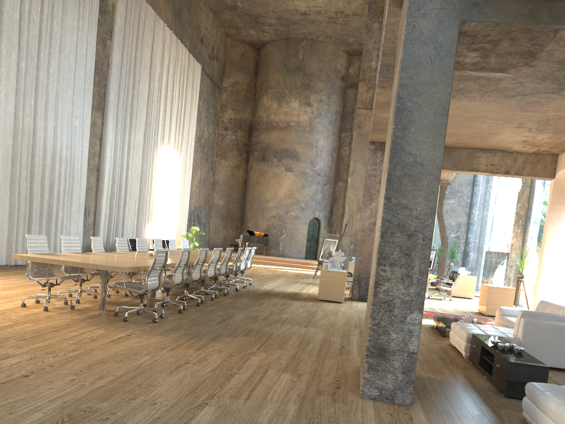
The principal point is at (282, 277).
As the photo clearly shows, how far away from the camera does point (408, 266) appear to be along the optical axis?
418 cm

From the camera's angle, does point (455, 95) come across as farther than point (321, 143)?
No

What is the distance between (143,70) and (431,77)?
48.6 ft

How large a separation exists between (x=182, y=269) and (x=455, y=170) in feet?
23.2

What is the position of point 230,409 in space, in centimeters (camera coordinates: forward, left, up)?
(371, 39, -101)

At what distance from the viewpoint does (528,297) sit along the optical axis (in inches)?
960

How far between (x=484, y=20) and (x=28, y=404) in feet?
15.0

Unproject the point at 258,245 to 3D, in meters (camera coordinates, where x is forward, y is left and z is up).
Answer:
(26.10, 1.29, 1.70)

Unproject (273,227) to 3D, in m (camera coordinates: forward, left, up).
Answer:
(25.67, 0.48, 2.64)

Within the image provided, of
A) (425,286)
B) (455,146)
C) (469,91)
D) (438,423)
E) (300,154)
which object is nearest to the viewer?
(438,423)

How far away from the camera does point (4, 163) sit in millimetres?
10654

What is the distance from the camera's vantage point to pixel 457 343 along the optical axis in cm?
681

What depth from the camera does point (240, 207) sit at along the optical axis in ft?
89.9

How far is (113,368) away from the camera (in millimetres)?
4431

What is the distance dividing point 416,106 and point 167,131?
16.5m

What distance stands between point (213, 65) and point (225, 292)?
693 inches

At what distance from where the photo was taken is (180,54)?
1944 cm

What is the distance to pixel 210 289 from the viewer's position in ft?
36.9

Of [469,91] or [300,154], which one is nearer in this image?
[469,91]

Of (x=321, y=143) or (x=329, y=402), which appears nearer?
(x=329, y=402)

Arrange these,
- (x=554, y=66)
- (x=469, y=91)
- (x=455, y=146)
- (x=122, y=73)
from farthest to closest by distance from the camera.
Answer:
(x=122, y=73)
(x=455, y=146)
(x=469, y=91)
(x=554, y=66)

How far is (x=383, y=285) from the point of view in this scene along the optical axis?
4.22 metres

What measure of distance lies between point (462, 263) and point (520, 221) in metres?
2.85
